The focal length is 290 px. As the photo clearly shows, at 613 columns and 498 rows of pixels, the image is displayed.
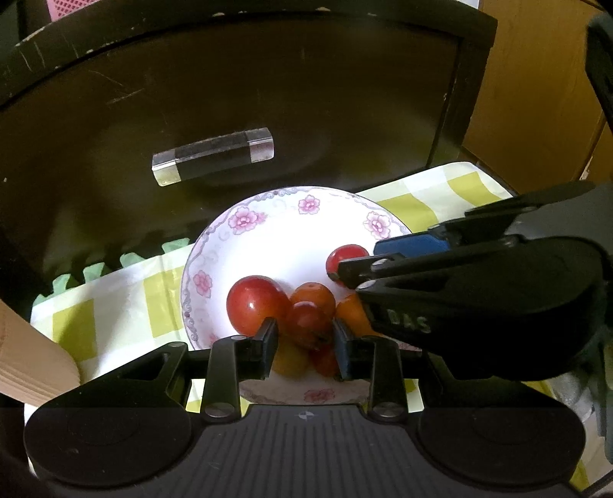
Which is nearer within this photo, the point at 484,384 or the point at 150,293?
the point at 484,384

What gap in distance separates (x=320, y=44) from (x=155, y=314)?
24.5 cm

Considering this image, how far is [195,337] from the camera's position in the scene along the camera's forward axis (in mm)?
169

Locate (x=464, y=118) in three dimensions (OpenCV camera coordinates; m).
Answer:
(0.178, -0.158, 0.257)

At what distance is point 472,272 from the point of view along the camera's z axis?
0.074 metres

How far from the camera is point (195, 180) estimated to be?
217 millimetres

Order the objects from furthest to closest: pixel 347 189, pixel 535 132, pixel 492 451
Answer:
1. pixel 535 132
2. pixel 347 189
3. pixel 492 451

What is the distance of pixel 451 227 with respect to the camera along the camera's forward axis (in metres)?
0.145

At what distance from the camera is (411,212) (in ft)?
0.911

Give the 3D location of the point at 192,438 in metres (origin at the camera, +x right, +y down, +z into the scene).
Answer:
(-0.025, 0.039, 0.050)

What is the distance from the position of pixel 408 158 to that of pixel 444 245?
0.178 metres

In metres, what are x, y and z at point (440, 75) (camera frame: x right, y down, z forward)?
(0.128, -0.174, 0.208)

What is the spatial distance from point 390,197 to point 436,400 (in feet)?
0.844

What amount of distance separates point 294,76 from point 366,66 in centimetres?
6.1

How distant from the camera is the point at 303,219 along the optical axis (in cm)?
25.4

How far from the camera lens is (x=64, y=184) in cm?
16.3

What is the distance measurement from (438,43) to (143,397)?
0.993 ft

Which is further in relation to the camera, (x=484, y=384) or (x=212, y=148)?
(x=212, y=148)

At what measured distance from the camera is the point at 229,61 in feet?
0.504

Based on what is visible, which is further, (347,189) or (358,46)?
(347,189)

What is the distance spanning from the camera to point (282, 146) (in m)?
0.225

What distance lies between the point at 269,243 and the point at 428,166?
0.680 ft

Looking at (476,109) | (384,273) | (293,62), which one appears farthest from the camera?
(476,109)
